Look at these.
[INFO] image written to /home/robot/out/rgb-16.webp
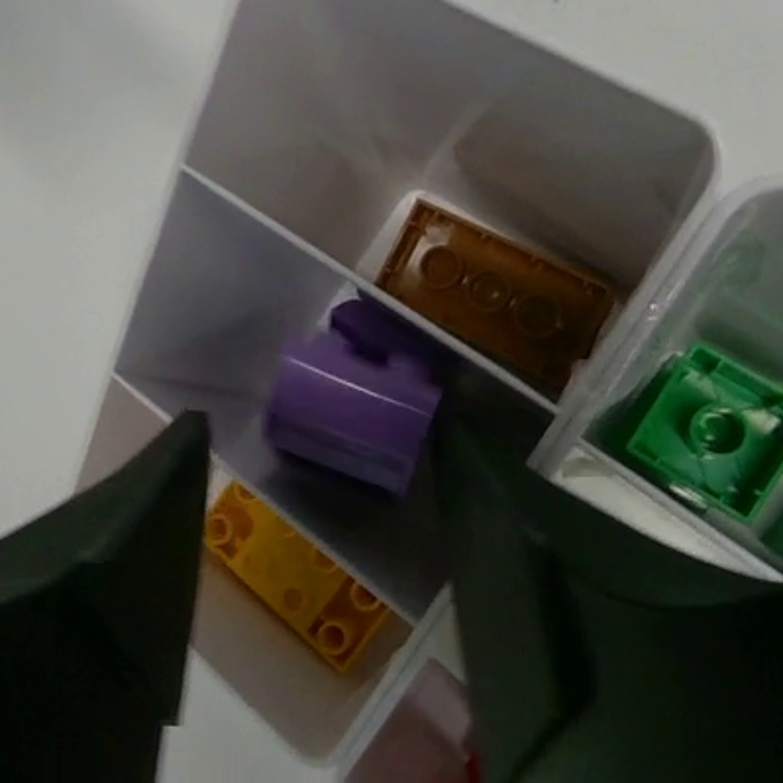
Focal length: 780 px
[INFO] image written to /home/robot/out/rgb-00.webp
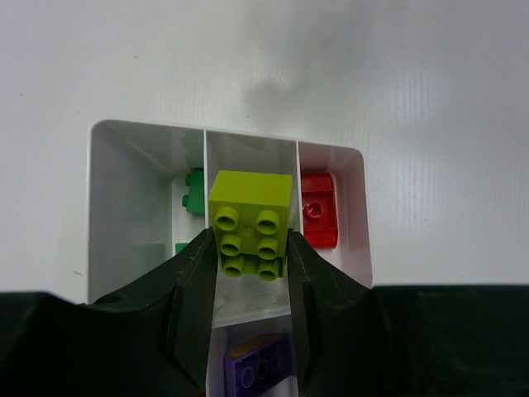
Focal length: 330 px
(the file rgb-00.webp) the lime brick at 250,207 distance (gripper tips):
3 cm.
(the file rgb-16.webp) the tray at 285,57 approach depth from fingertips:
7 cm.
